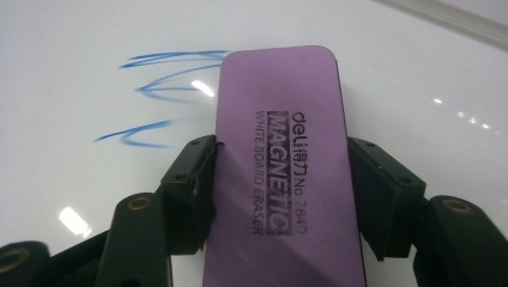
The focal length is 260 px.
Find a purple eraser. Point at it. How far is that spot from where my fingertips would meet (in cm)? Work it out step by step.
Where the fingertips would meet: pixel (274, 158), depth ≈ 11.2 cm
Purple eraser: pixel (283, 242), depth ≈ 7.7 cm
Ahead = object depth - fingertip depth = 7.7 - 11.2 = -3.5 cm
Right of the fingertips ≈ 0.0 cm
Down from the fingertips ≈ 2.3 cm
Straight-line distance = sqrt(ahead^2 + right^2 + down^2) = sqrt((-3.5)^2 + 0.0^2 + 2.3^2) = 4.2 cm
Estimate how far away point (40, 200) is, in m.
0.127
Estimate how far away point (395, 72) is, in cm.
14.4
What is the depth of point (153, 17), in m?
0.169
